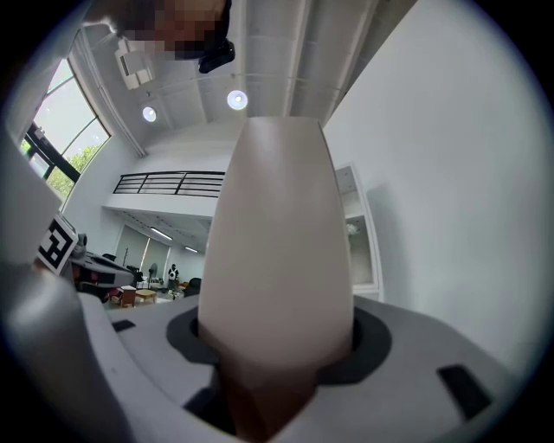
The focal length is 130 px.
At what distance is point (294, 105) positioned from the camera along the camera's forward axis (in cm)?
364.4

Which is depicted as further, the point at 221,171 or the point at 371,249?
the point at 221,171

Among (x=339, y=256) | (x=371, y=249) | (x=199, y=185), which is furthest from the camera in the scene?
(x=199, y=185)

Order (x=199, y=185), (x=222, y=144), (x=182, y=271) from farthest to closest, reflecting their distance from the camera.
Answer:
(x=182, y=271), (x=222, y=144), (x=199, y=185)

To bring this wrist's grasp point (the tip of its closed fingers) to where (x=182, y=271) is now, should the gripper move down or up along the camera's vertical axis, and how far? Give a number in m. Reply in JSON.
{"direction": "down", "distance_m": 2.352}

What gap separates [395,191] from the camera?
1.641ft

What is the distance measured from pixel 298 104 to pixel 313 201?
17.995 ft

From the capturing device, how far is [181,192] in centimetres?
284.6

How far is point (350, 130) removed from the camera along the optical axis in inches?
38.57

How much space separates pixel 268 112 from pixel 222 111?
1629 mm

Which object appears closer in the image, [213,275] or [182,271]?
[213,275]

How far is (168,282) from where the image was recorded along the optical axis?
489.8 centimetres

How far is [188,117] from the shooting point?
3.386m

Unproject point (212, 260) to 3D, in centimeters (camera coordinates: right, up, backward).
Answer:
(-3.5, -2.0, -6.5)

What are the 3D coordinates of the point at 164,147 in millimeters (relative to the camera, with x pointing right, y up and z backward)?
(-4041, 2710, -3430)

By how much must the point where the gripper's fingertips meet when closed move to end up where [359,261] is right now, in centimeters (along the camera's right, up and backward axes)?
(38.2, -12.5, -42.2)

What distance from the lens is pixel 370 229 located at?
46.8 centimetres

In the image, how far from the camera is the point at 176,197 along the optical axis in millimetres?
2538

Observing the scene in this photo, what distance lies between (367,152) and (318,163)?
3.220 feet

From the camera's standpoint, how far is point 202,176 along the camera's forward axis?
10.022 ft

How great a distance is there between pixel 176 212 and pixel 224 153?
225.2cm

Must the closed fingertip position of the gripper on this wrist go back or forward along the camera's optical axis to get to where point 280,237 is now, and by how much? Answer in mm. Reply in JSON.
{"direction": "back", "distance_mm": 41}

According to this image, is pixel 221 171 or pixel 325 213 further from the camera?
pixel 221 171

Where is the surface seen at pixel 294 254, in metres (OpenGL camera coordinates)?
(0.008, -0.015, -0.062)

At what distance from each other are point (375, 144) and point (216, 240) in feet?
3.358

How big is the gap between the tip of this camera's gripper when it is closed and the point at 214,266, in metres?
0.059

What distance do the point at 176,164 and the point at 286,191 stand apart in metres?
4.756
